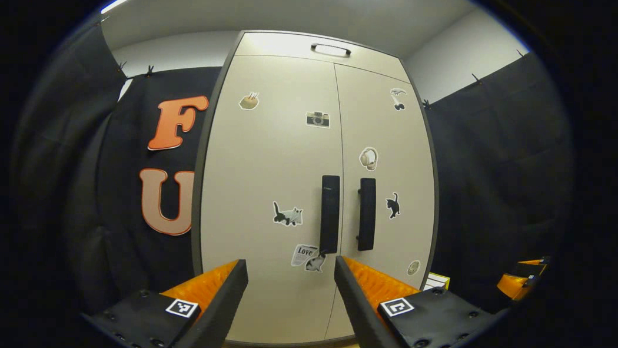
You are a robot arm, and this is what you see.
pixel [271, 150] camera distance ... 0.35 m
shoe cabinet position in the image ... [268, 195]
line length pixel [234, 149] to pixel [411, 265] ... 0.52 m
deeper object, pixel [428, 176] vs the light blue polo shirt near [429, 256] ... not visible
